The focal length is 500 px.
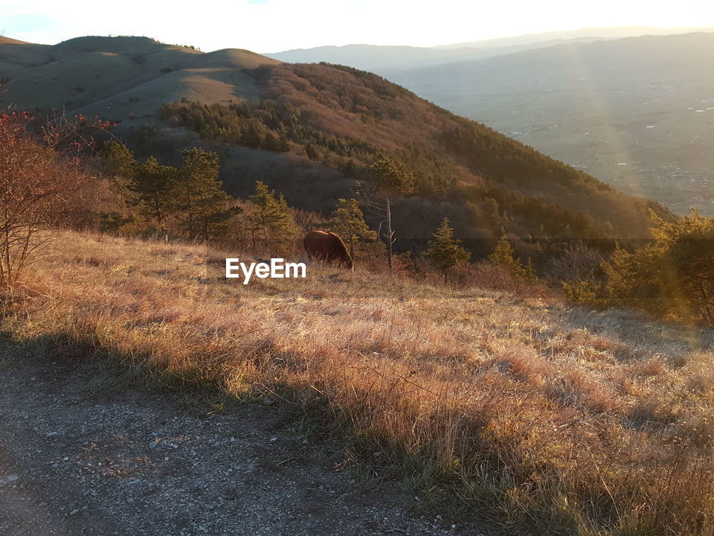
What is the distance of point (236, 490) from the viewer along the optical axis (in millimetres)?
2801

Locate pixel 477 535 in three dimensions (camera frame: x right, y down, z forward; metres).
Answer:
(0.59, 1.32, 2.47)

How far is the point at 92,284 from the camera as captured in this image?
7.09 m

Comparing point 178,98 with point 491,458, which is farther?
point 178,98

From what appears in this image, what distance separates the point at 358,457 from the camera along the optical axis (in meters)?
3.10

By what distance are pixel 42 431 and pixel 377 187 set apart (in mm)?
23179

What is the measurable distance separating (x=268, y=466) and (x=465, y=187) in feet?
154

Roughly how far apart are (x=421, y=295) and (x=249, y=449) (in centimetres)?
1136

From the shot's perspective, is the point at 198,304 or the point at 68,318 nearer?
the point at 68,318

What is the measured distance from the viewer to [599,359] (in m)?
7.94

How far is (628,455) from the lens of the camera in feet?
10.1

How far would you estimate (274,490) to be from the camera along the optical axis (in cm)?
282

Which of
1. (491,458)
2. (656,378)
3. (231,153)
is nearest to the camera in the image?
(491,458)

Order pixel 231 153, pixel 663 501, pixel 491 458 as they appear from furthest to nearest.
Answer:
pixel 231 153, pixel 491 458, pixel 663 501

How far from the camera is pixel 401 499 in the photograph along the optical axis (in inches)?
108

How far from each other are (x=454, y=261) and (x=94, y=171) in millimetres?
21103

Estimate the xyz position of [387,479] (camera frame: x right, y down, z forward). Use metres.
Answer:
(0.18, 1.24, 2.93)

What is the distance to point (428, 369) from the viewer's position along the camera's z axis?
186 inches

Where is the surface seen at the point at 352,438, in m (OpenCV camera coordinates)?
(-0.03, 1.10, 3.22)

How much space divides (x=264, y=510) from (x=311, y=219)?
31.3 m

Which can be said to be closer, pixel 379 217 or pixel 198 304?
pixel 198 304

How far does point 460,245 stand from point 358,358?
32347 millimetres

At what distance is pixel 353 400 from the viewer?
3498mm
